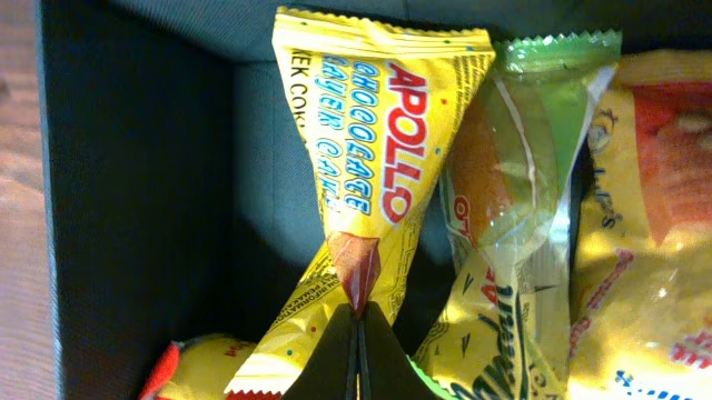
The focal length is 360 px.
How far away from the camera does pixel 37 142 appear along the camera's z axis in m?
0.185

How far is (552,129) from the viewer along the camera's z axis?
0.313 feet

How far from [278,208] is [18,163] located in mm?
151

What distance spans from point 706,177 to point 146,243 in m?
0.153

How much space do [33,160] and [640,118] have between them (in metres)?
0.260

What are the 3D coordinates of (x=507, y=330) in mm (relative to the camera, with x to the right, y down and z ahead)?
(40, 34, 92)

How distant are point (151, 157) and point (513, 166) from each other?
105 millimetres

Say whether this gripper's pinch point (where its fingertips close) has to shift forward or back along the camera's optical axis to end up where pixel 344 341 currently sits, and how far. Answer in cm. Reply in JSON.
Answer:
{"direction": "back", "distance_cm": 2.4}

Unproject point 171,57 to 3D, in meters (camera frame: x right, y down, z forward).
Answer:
(-0.058, -0.046, 0.116)

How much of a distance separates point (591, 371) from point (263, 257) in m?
0.123

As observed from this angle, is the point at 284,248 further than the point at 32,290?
No

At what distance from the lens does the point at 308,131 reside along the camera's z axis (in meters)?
0.091

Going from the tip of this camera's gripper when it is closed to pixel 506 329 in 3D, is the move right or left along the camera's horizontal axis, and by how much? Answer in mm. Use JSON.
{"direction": "right", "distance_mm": 40}

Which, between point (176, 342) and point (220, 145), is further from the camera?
point (220, 145)

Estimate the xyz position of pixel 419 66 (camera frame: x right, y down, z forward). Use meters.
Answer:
(0.017, -0.034, 0.094)

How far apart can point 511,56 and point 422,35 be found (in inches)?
1.19

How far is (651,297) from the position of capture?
0.097m

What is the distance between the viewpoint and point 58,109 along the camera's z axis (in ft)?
0.268

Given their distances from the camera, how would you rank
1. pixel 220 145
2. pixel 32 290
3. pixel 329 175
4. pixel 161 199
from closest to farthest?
pixel 329 175 → pixel 161 199 → pixel 220 145 → pixel 32 290

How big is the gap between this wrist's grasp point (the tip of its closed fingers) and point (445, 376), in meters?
0.029

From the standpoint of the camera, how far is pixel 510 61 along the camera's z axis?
0.106 m

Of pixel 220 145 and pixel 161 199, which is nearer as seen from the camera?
pixel 161 199

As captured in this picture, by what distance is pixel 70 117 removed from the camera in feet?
0.277

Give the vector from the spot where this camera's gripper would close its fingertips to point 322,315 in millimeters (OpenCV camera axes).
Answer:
(-8, -2, 6)

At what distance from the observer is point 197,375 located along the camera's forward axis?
0.365 feet

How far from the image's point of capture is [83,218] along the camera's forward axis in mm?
89

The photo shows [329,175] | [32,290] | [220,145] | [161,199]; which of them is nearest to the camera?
[329,175]
